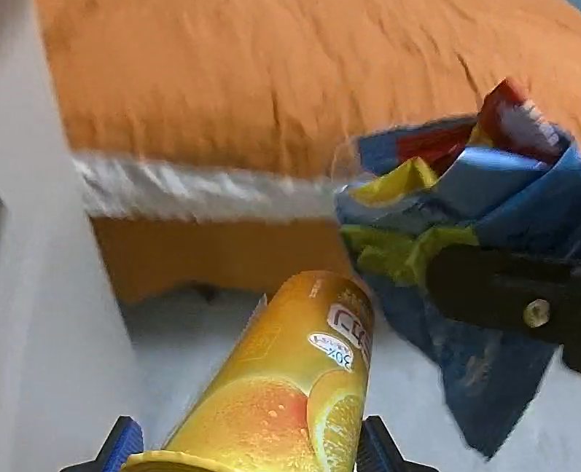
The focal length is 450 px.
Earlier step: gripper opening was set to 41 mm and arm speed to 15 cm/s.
Question: which is deeper the yellow orange-printed cup at column 273, row 438 or the point at column 464, row 288
Answer: the point at column 464, row 288

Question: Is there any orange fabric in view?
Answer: Yes, in the background.

Question: Say which is more distant from the camera: the point at column 117, row 15 or the point at column 473, row 237.
Answer: the point at column 117, row 15

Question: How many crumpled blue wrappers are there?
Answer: There is one crumpled blue wrapper.

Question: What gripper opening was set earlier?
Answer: The gripper opening was set to 41 mm.

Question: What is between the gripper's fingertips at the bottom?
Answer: The yellow fruit-printed container.

Question: Could you check which is nearer to the camera, the point at column 308, row 333 or the point at column 165, row 416?
Answer: the point at column 308, row 333

